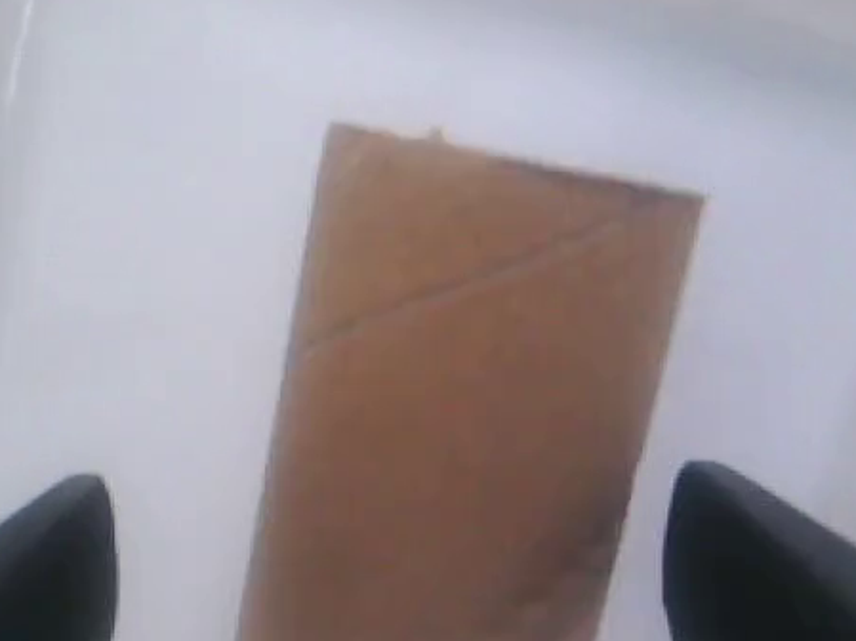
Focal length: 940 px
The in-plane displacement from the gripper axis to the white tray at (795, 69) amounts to 6.7 cm to the right and 5.7 cm up.
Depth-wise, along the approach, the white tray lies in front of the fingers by 6.4 cm.
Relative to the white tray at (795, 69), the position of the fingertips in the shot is lower.
